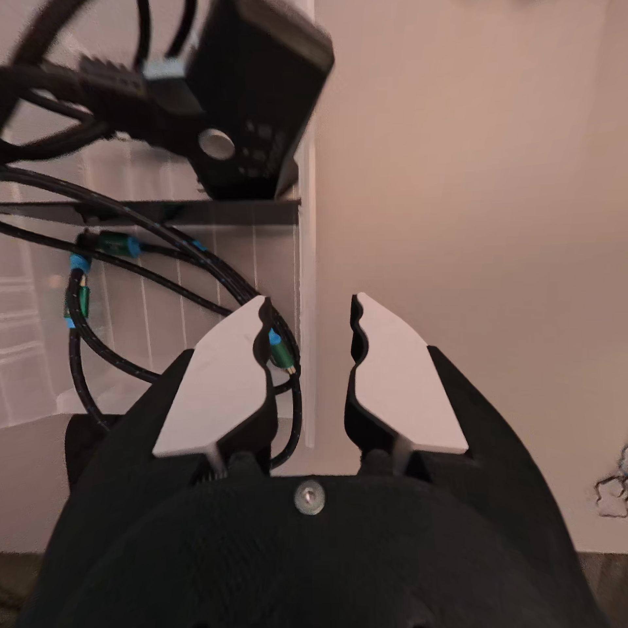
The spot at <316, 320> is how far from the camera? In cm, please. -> roughly 23.8 cm
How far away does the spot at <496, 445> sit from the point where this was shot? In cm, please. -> roughly 6.3 cm
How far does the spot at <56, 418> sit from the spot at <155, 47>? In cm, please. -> roughly 34.6 cm
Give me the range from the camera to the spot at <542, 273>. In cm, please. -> roughly 22.5 cm
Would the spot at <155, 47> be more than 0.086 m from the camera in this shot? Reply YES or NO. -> YES
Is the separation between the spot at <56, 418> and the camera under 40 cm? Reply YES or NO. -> YES
